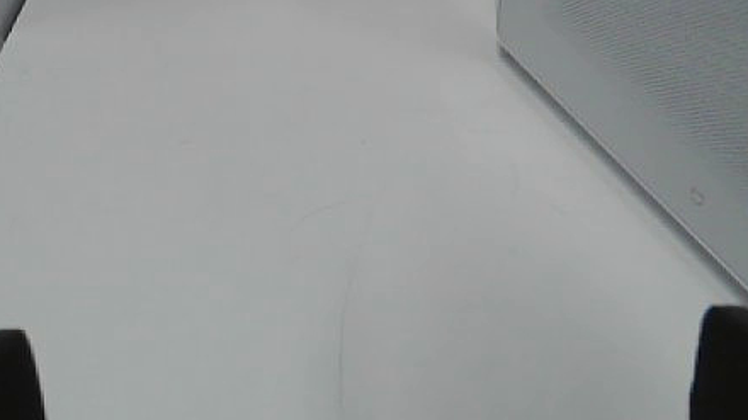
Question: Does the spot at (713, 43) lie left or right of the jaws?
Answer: right

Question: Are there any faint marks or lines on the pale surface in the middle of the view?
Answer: Yes, a few faint lines.

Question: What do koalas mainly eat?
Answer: Eucalyptus leaves.

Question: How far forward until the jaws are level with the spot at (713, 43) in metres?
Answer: 0.255 m

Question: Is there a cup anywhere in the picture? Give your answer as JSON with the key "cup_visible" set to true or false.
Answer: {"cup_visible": false}

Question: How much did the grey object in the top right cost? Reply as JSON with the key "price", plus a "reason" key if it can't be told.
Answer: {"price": null, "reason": "The photo doesn't show what it cost."}

